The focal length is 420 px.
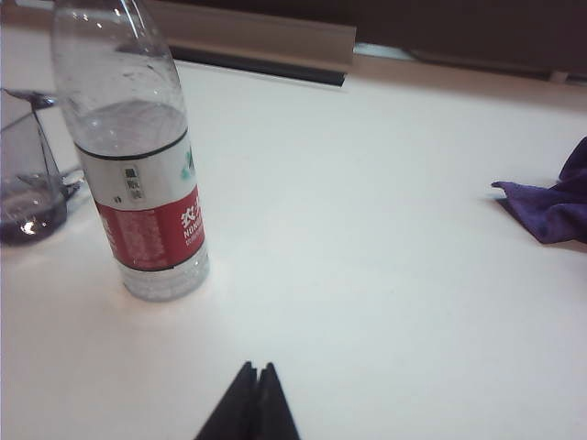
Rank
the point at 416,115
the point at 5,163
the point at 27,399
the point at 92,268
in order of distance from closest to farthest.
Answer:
the point at 27,399, the point at 5,163, the point at 92,268, the point at 416,115

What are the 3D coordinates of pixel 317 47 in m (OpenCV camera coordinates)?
(0.030, -0.273, 0.666)

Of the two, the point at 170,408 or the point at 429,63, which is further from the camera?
the point at 429,63

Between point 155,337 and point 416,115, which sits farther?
point 416,115

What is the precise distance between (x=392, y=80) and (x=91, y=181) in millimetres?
510

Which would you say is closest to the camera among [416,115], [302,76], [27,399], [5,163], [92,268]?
[27,399]

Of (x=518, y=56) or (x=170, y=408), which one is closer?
(x=170, y=408)

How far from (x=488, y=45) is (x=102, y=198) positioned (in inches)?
24.36

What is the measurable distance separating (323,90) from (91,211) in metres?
0.36

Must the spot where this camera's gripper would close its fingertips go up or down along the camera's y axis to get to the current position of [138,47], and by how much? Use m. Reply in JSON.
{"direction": "up", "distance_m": 0.121}

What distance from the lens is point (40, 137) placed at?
1.021 ft

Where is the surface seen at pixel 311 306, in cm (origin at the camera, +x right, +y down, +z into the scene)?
(0.9, 6.6, 31.0)

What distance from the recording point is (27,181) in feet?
1.03

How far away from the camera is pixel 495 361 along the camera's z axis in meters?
0.28

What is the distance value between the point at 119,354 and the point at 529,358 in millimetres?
274

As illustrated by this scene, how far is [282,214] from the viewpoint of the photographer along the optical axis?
1.271 feet

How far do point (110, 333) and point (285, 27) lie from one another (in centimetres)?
54.3

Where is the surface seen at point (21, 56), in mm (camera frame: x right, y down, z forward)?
(-423, -248, 637)

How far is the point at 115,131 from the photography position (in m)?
0.21

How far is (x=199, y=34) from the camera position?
70.2 centimetres

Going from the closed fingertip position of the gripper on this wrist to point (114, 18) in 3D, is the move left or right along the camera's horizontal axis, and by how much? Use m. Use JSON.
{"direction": "left", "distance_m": 0.079}

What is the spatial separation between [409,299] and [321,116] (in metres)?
0.29

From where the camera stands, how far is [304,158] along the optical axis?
0.46m

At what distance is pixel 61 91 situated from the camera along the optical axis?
208 mm

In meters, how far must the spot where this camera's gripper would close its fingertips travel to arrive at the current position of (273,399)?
0.01

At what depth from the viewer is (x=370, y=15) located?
649 millimetres

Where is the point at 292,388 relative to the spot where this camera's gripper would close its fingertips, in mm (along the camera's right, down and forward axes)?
(5, 69, 166)
